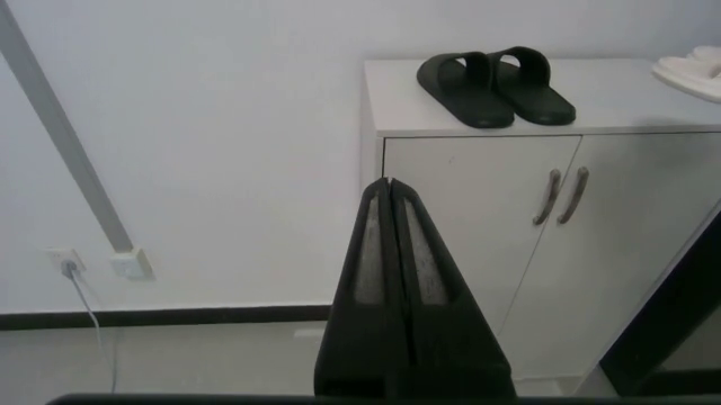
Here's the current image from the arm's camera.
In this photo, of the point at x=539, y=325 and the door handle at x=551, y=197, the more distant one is the point at x=539, y=325.
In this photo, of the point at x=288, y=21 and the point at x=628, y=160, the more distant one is the point at x=288, y=21.
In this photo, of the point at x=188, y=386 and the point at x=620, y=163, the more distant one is the point at x=188, y=386.
